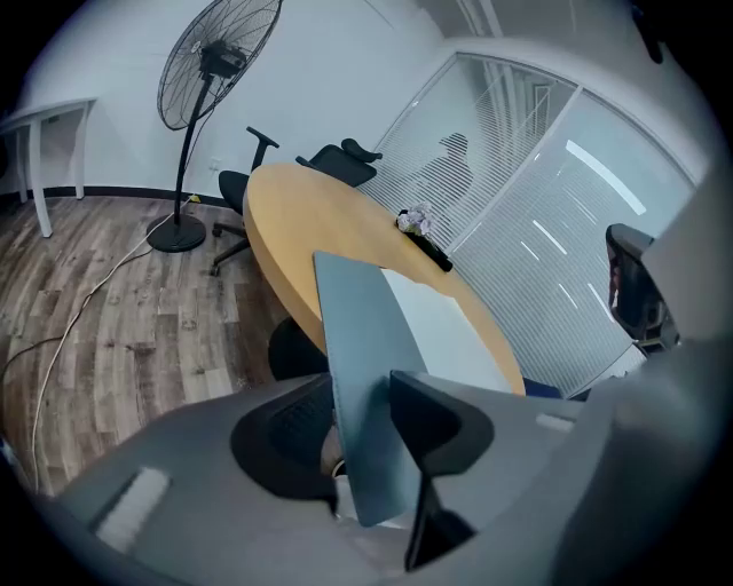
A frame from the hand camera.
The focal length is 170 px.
Q: I'm wondering how far the point at <260, 261> is from the point near <360, 367>. Roughly is fine.
A: About 0.12 metres
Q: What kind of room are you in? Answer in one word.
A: Office
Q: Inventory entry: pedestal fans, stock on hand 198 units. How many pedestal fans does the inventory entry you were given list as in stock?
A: The entry lists 198 units in stock.
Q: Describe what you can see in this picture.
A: Black gripper jaws hold a flat blue-grey folder-like object near an oval table, with office chairs, a large standing fan and a glass partition with blinds around it.
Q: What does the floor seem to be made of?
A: Wood or wood-look planks
Q: At what distance from the camera does the point at <400, 378> appear? Roughly is fine.
A: About 0.08 metres
